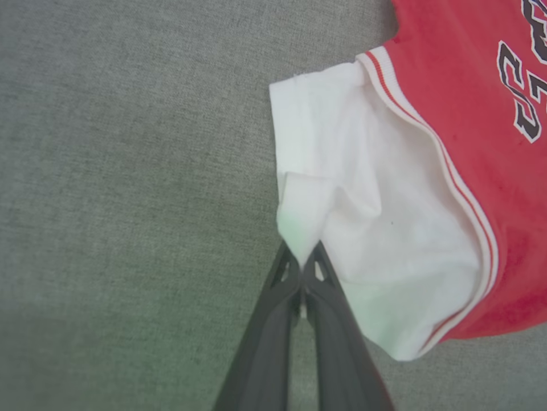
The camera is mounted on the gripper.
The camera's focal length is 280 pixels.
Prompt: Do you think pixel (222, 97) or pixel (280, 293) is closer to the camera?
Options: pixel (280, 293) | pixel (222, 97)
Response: pixel (280, 293)

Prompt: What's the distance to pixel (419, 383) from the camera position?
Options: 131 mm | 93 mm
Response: 131 mm

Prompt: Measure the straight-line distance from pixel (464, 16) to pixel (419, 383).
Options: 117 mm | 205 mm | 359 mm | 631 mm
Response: 205 mm

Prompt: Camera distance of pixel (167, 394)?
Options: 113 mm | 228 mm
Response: 113 mm

